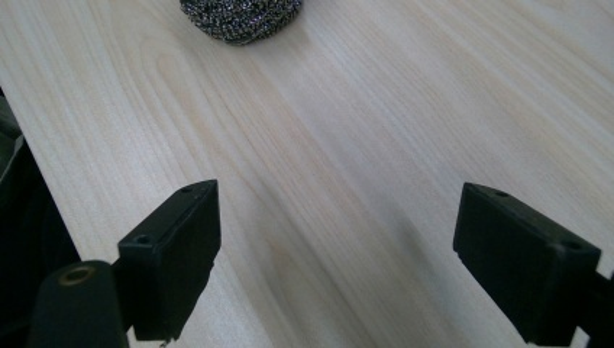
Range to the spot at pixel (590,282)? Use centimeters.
It's roughly 6.2 centimeters from the lens.
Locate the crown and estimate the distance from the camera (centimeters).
No crown in view, so I can't say.
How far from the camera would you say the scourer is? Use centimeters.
The scourer sits about 12.9 centimeters away.
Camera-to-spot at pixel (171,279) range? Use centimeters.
Roughly 6.6 centimeters.
